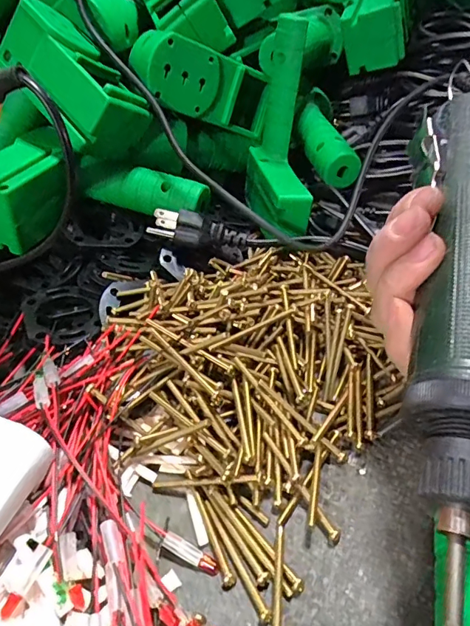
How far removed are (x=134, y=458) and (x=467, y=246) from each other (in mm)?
187

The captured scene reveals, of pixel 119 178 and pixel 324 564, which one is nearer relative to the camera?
pixel 324 564

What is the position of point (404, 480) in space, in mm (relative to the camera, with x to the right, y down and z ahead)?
(82, 81, 224)

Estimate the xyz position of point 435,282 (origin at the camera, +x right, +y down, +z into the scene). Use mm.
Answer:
(84, -13, 196)

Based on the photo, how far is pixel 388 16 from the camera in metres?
0.394

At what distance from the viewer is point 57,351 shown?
10.97 inches

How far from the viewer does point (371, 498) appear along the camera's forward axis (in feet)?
0.718

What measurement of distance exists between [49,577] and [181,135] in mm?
319

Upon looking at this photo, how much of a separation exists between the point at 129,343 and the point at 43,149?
0.580ft

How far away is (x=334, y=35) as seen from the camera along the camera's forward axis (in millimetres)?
423

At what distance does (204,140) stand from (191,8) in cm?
9.8

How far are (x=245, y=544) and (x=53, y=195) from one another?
27.6cm

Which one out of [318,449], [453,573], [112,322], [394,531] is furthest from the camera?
[112,322]

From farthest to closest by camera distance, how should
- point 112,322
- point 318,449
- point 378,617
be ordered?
point 112,322 > point 318,449 > point 378,617

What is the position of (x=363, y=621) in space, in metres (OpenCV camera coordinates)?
(0.051, 0.124, 0.186)

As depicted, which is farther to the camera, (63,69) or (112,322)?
(63,69)

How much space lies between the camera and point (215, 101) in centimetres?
37.1

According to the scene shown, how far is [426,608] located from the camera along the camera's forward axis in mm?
185

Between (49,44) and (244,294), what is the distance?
0.725ft

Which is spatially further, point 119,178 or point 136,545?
point 119,178

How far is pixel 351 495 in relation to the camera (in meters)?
0.221

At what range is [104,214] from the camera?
0.362 metres

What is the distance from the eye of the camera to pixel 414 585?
0.627 feet
